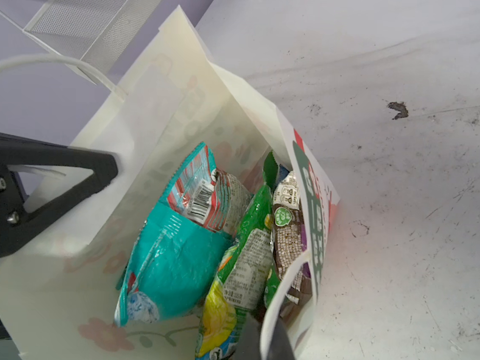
After img = np.fliplr(img), which side of the teal packet at (x=176, y=259) is the brown packet at (x=288, y=233) on, left or right?
A) left B) right
Answer: A
If the image were flipped left-to-right, on which side of the green packet at (x=249, y=251) would the teal packet at (x=176, y=259) be, right or left?
A) right B) left
Answer: A
